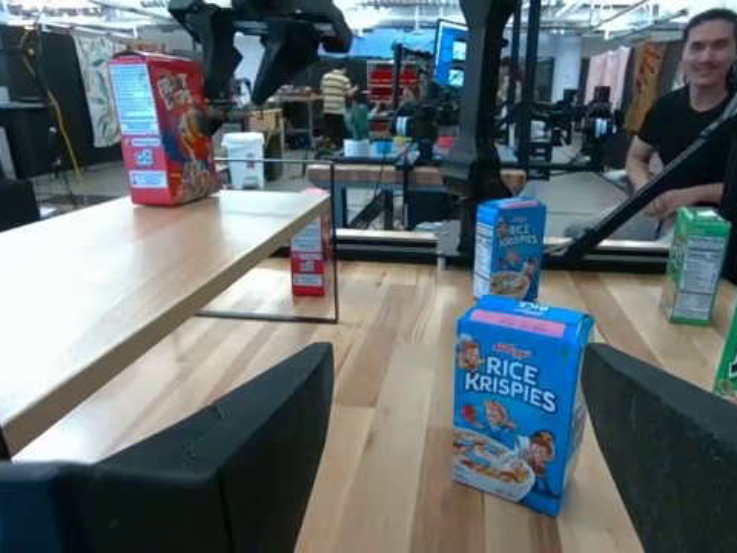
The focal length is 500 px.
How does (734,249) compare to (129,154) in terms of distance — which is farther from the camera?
(734,249)

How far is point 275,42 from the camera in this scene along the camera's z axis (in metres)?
0.460

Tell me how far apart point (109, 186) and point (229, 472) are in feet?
18.722

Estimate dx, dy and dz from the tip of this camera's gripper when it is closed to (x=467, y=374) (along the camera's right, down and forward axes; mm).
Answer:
(40, 40, 192)

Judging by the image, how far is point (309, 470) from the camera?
0.300 ft

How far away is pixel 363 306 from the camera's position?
620mm

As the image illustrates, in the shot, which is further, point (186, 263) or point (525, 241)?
point (525, 241)

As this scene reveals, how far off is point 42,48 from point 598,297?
16.525 feet

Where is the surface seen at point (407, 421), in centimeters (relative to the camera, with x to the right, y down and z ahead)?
(3.2, 11.6, 39.7)

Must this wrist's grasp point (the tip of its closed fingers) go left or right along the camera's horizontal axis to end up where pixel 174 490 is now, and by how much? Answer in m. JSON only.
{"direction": "left", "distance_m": 0.041}

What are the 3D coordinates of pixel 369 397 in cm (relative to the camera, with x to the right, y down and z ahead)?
(0.1, 10.5, 43.3)

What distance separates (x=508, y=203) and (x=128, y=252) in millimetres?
413

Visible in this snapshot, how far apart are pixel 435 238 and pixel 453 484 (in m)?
0.541

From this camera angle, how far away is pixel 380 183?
5.928 ft

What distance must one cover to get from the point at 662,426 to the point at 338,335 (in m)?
0.484

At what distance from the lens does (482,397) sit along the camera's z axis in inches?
11.75

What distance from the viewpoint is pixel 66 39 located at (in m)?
4.510

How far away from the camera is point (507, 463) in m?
0.303

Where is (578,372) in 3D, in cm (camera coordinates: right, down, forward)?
(11.6, 5.3, 26.3)

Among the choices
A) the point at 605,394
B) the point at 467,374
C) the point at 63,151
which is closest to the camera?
the point at 605,394

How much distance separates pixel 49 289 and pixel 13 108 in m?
4.313

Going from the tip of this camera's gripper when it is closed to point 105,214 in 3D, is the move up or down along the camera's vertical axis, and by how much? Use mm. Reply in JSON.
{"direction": "up", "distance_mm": 73}

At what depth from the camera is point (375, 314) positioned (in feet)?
1.965

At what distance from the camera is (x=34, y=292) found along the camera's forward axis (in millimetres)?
279

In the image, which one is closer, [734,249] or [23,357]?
[23,357]

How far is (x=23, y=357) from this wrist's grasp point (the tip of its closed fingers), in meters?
0.189

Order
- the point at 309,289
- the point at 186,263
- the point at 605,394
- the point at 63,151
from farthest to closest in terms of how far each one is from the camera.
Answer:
the point at 63,151, the point at 309,289, the point at 186,263, the point at 605,394
